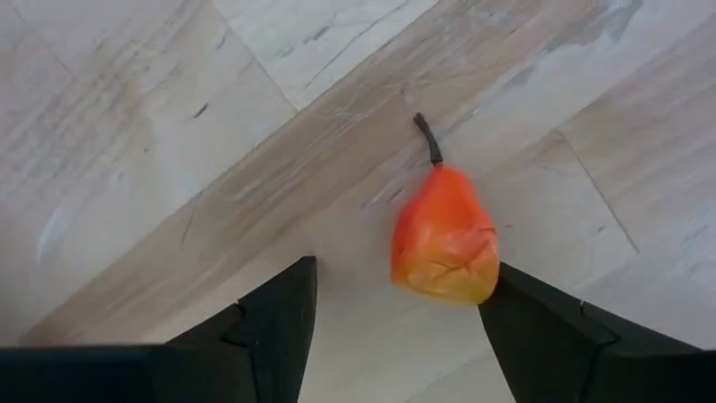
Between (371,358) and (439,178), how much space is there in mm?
65

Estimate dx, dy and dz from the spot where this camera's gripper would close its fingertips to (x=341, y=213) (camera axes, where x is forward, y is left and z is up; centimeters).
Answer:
(0.0, 1.6, 1.7)

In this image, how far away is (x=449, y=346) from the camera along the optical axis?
0.120 m

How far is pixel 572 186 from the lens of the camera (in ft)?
0.353

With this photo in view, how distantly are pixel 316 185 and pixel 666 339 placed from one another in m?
0.085

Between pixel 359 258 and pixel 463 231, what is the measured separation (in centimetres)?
3.7

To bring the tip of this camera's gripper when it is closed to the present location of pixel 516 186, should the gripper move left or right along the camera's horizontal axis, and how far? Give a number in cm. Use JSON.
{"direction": "right", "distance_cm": 3.6}

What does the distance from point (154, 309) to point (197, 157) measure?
0.053 meters

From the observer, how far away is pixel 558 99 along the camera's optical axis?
4.01 inches

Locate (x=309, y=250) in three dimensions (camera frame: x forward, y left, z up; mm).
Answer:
(113, 16, -14)

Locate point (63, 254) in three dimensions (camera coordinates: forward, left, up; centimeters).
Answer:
(11.4, 9.4, -1.6)

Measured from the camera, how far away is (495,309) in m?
0.092

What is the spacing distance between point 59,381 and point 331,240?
0.079 metres

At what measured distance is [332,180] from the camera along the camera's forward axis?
10.8cm

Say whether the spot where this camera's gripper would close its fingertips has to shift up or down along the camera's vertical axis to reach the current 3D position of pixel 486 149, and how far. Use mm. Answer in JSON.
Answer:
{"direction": "up", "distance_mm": 35}

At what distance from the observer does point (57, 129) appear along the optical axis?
0.105 metres

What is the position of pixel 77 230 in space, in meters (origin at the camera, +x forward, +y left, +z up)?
(0.112, 0.088, -0.008)

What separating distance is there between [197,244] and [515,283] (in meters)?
0.092

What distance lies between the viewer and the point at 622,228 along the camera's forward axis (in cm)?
11.1

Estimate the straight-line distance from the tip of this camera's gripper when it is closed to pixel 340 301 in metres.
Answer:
0.022

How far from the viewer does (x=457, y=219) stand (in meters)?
0.090

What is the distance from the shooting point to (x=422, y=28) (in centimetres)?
9.8
